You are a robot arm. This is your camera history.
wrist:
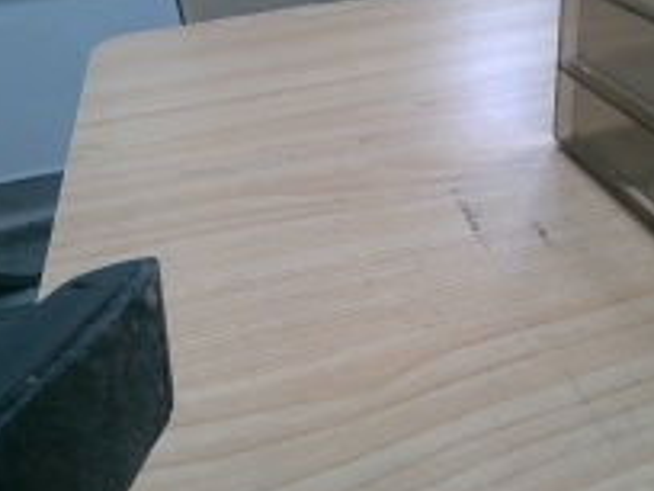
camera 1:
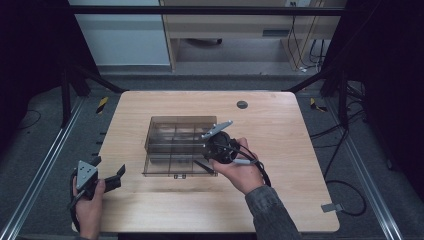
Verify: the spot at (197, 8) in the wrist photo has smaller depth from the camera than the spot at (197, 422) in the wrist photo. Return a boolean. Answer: false
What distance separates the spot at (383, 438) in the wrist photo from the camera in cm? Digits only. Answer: 17.3
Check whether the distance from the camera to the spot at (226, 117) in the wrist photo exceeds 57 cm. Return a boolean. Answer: false
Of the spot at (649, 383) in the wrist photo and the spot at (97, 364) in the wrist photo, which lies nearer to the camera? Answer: spot at (97, 364) in the wrist photo
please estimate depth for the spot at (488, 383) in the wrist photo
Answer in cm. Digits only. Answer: 18.3
